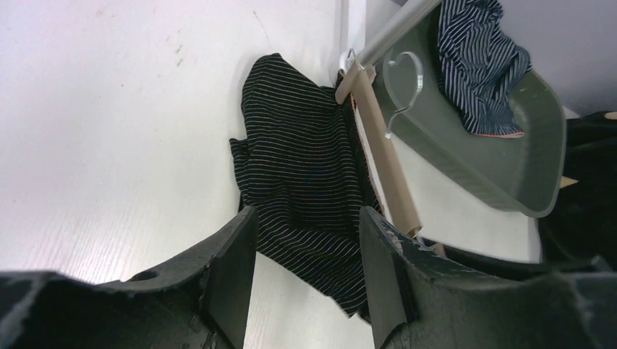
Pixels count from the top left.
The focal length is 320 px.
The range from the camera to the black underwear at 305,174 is 14 inches.
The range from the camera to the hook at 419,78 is 19 inches.
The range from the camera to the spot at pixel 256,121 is 13 inches.
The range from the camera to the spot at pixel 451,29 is 19 inches.
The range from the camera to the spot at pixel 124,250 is 11 inches.
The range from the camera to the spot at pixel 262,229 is 12 inches.
